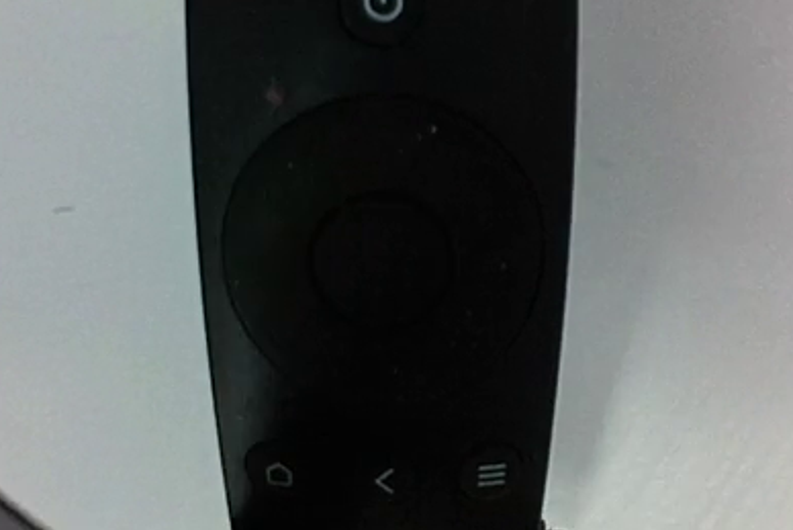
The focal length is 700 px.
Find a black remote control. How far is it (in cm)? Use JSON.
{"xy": [383, 48], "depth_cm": 6.5}
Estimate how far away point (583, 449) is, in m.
0.165
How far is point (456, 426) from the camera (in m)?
0.073
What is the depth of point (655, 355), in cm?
15.5
